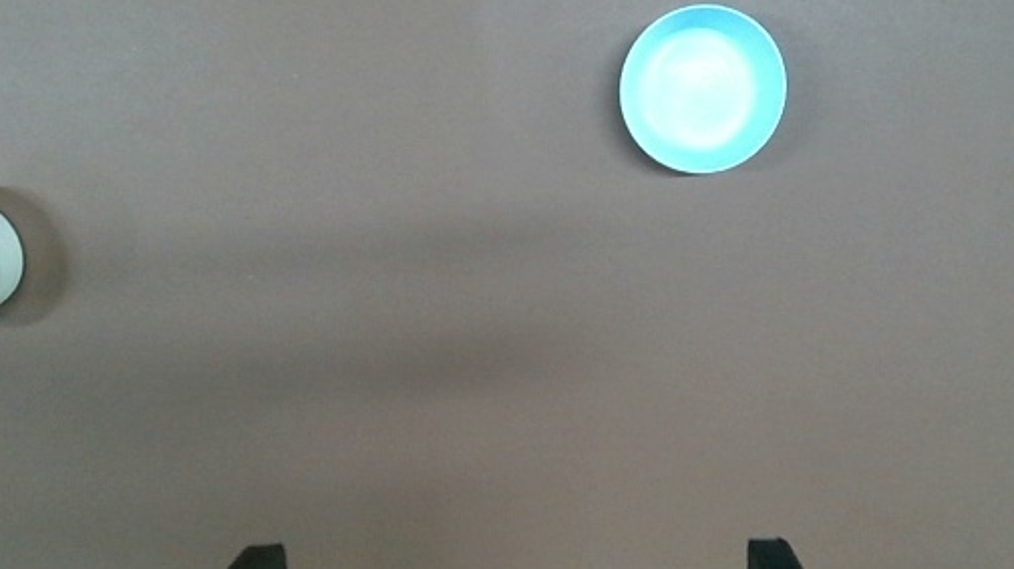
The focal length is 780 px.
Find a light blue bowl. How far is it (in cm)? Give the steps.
Pixel: (701, 81)
Endpoints: (703, 5), (703, 171)
Apparent size = 171 - 5 = 166 px
True size ≈ 12.4 cm
Distance from the camera = focal length * true size / apparent size = 780 * 12.4 / 166 = 58.3 cm
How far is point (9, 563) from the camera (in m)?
0.731
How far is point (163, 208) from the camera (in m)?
0.650
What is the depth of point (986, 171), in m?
0.614
